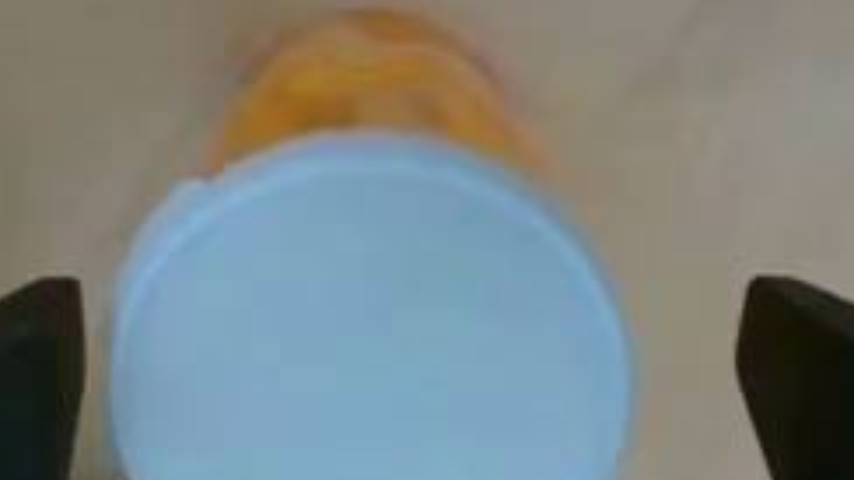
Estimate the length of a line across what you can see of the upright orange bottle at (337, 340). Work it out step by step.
Real span ≈ 4.1 cm
Endpoints: (120, 455), (565, 220)
Apparent span = sqrt((565 - 120)^2 + (455 - 220)^2) = 503 px
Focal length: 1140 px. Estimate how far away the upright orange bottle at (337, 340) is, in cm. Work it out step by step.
Depth = focal length * real span / apparent span = 1140 * 4.1 / 503 = 9.3 cm
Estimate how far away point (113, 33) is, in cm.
15.5
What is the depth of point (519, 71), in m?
0.153
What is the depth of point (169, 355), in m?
0.091
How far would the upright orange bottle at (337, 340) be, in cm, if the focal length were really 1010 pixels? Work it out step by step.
Depth = focal length * real span / apparent span = 1010 * 4.1 / 503 = 8.2 cm
